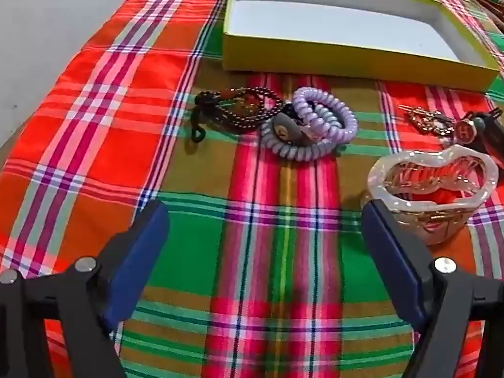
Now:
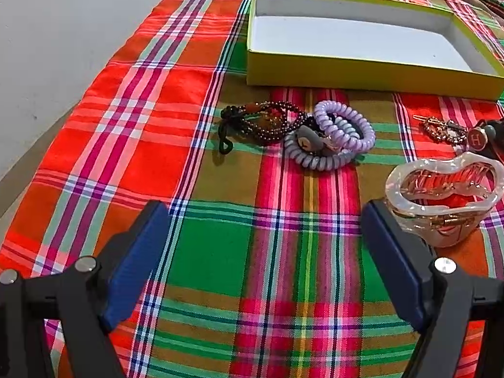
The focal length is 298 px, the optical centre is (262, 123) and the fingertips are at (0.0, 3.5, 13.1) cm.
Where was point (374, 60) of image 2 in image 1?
[359, 46]
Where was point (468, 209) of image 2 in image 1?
[456, 206]
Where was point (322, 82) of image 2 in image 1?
[302, 68]
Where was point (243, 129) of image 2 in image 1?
[217, 116]
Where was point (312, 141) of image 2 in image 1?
[290, 129]
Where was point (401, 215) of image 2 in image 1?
[389, 211]
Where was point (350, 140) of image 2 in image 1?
[331, 129]
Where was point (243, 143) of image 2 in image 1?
[217, 130]
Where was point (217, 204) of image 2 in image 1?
[187, 195]
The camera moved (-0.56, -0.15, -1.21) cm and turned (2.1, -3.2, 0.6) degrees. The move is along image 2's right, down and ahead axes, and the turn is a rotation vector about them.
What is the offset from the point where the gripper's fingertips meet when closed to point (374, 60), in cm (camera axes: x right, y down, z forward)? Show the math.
In image 1: (359, 46)
Lens distortion: small
Corrected for the turn = (359, 46) rotated by (-2.1, 3.2, -0.6) degrees = (376, 55)
Parallax in y = 55 - 60 = -5 px, too small to triangulate
Estimated depth ≈ 22.9 cm
Right of the camera ≈ 9.2 cm
Down from the camera ≈ -5.2 cm
From the fingertips = (right, down, depth) - fingertips = (9.2, -5.2, 22.9) - (0.0, 3.5, 13.1) = (9.2, -8.7, 9.8) cm
Would closing now pinch that exact spot? no
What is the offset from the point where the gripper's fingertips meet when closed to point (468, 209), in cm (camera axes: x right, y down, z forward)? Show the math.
In image 1: (456, 206)
Lens distortion: too large to triangulate
Estimated depth ≈ 13.6 cm
Right of the camera ≈ 11.8 cm
Down from the camera ≈ 4.9 cm
From the fingertips = (right, down, depth) - fingertips = (11.8, 4.9, 13.6) - (0.0, 3.5, 13.1) = (11.8, 1.4, 0.5) cm
Would closing now pinch that exact spot? no
